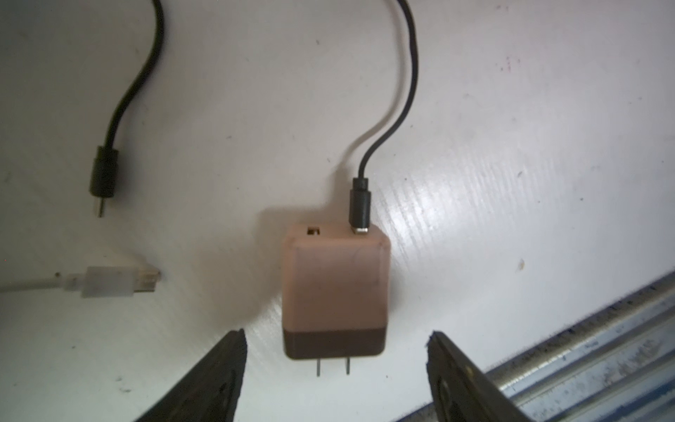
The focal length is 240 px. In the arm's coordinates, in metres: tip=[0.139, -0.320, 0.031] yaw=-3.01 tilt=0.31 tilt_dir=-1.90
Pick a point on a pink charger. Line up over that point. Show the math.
Pink charger: at (334, 289)
Where the gripper would land: (336, 343)
Offset right in the image: about -0.001 m
Offset up in the image: about 0.024 m
Image right, in the arm's axes = (cos(yaw), sin(yaw)) = (cos(-3.01), sin(-3.01)) = (-0.991, -0.131)
Image up, in the arm's axes = (-sin(yaw), cos(yaw)) = (0.131, -0.991)
Move = offset right * image right + offset up * image up = -0.001 * (-0.991, -0.131) + 0.024 * (0.131, -0.991) = (0.004, -0.024) m
Goal = tip + move = (0.139, -0.320) + (0.004, -0.024) = (0.143, -0.344) m
Length of the move = sqrt(0.004^2 + (-0.024)^2) = 0.024 m
Lined up before the move (within 0.02 m)? 0.024 >= 0.02, so no
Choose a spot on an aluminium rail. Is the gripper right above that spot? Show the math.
Aluminium rail: at (602, 364)
Where the gripper would land: (336, 343)
Offset right in the image: about 0.157 m
Offset up in the image: about -0.042 m
Image right, in the arm's axes = (cos(yaw), sin(yaw)) = (cos(-3.01), sin(-3.01)) = (-0.991, -0.131)
Image up, in the arm's axes = (-sin(yaw), cos(yaw)) = (0.131, -0.991)
Move = offset right * image right + offset up * image up = 0.157 * (-0.991, -0.131) + (-0.042) * (0.131, -0.991) = (-0.161, 0.021) m
Goal = tip + move = (0.139, -0.320) + (-0.161, 0.021) = (-0.022, -0.299) m
Length of the move = sqrt((-0.161)^2 + 0.021^2) = 0.162 m
Lined up (within 0.02 m)? 0.162 >= 0.02, so no
